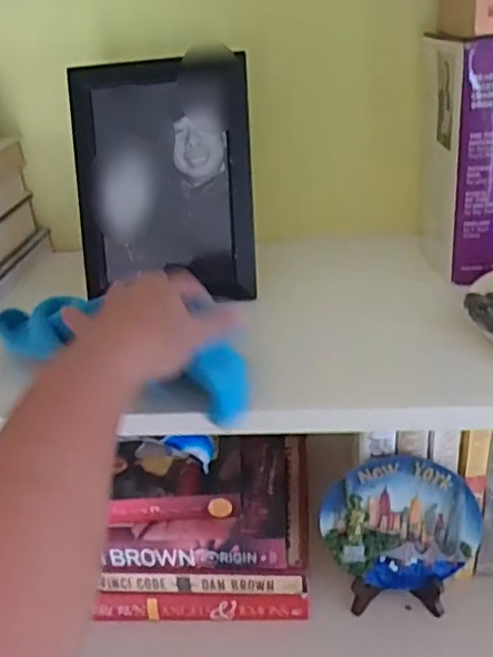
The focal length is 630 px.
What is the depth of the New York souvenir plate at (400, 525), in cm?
58.7
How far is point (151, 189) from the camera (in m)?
0.525
